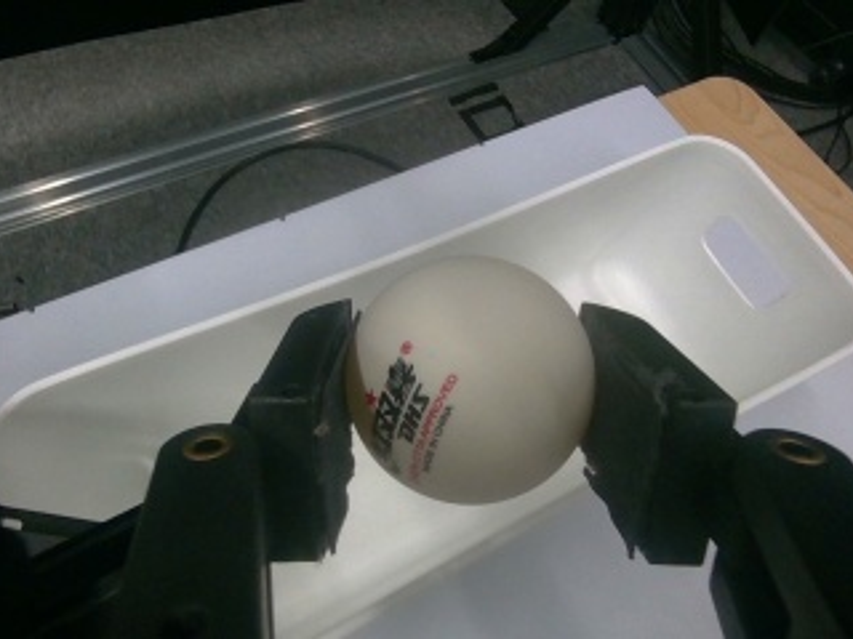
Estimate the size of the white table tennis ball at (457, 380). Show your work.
Physical size ~ 3.8 cm
Endpoints: (347, 380), (593, 380)
Size in pixels = 593 - 347 = 246 px
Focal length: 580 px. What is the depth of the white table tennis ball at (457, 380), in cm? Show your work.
Depth = focal length * physical size / size in pixels = 580 * 3.8 / 246 = 9.0 cm
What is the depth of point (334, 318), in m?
0.099
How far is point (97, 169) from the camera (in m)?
1.080
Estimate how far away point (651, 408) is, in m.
0.074
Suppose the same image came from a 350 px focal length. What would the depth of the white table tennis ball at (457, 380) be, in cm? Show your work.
Depth = focal length * physical size / size in pixels = 350 * 3.8 / 246 = 5.4 cm
